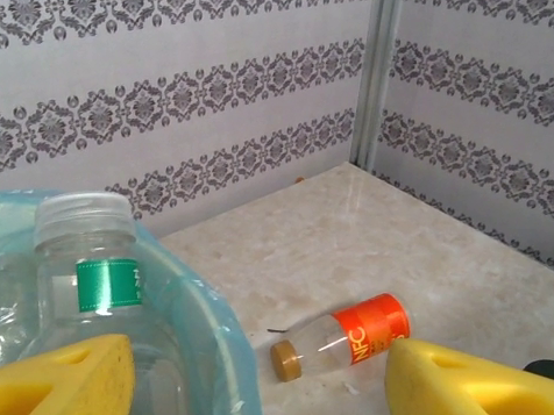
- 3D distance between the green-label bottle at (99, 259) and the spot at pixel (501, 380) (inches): 6
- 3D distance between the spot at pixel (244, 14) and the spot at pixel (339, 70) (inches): 10
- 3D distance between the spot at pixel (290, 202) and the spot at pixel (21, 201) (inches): 23
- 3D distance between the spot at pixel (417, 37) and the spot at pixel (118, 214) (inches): 29
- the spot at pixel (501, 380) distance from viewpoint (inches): 3
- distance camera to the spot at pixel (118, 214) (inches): 8
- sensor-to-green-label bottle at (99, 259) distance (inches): 7
